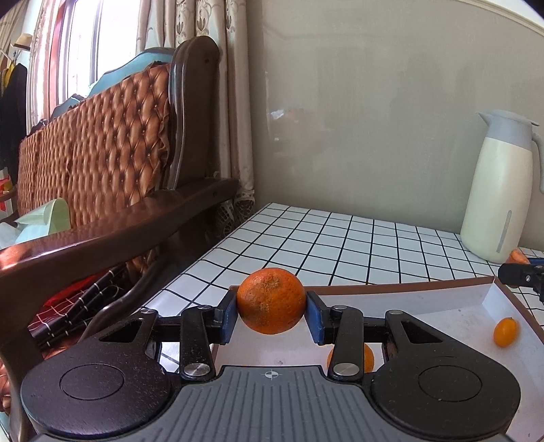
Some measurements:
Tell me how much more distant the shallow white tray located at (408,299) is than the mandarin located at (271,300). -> About 108 mm.
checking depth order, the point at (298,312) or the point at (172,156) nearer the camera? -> The nearer one is the point at (298,312).
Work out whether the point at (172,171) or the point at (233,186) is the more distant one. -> The point at (233,186) is further.
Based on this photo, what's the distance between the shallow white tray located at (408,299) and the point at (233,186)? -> Around 427 mm, point to point.
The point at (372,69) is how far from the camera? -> That's 417 mm.
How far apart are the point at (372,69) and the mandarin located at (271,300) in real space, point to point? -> It comes to 519 mm.
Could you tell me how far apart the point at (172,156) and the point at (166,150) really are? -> Just about 17 mm.
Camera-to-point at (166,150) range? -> Looks like 450 mm.
